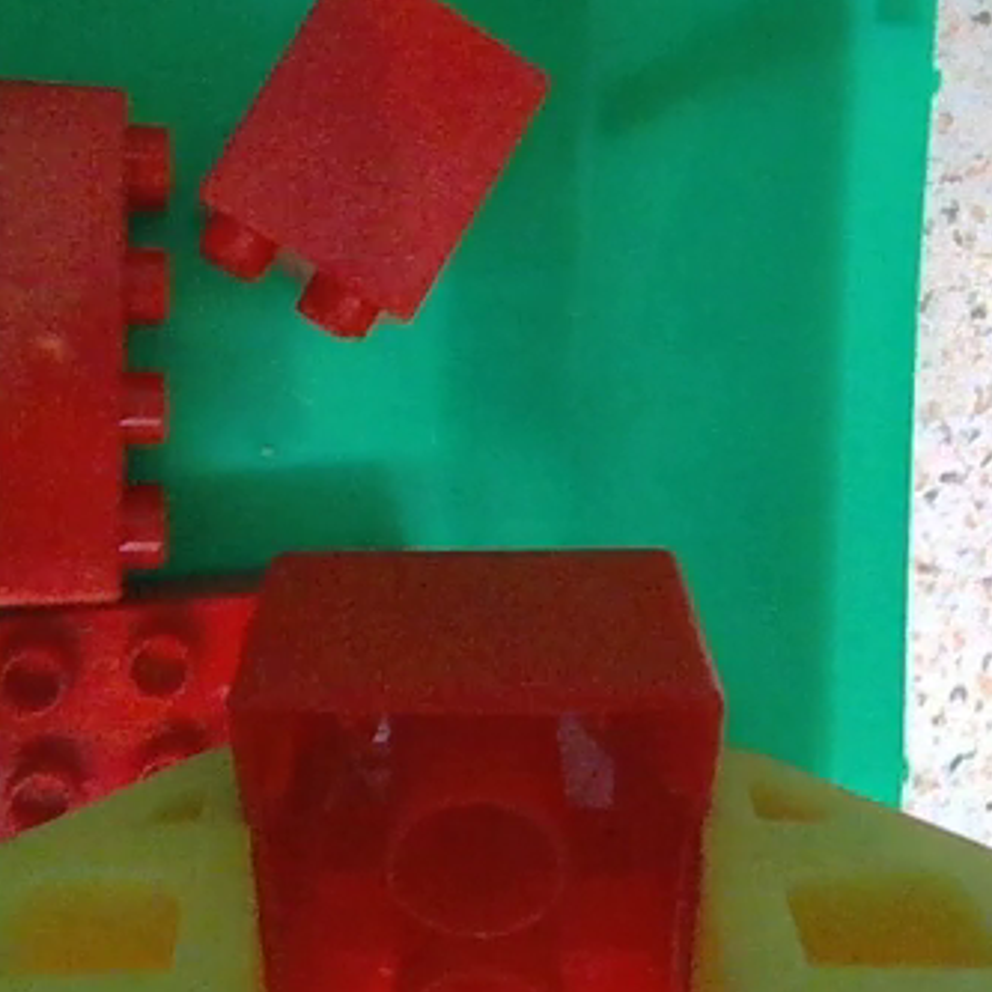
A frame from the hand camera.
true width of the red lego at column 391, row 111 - 0.031 metres
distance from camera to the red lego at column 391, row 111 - 0.151 metres
